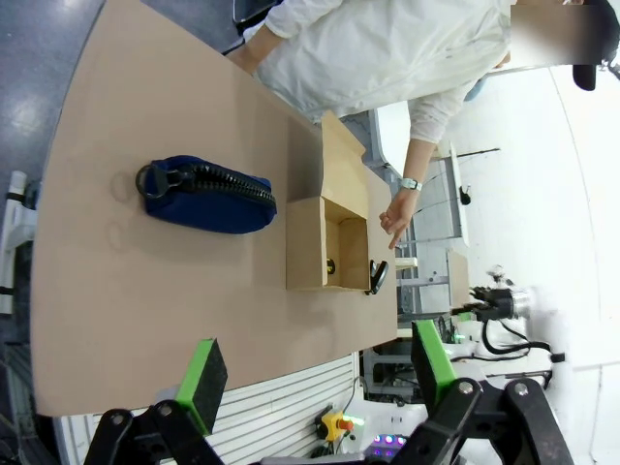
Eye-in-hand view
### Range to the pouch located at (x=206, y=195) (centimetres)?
44.1 cm.

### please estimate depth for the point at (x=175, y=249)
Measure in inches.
18.9 in.

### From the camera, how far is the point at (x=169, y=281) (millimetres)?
466 mm.

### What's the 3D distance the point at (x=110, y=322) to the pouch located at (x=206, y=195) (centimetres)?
20.5 cm.

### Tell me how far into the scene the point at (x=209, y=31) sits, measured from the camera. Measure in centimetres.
169.4 cm.

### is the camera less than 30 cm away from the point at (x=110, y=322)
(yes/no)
No.

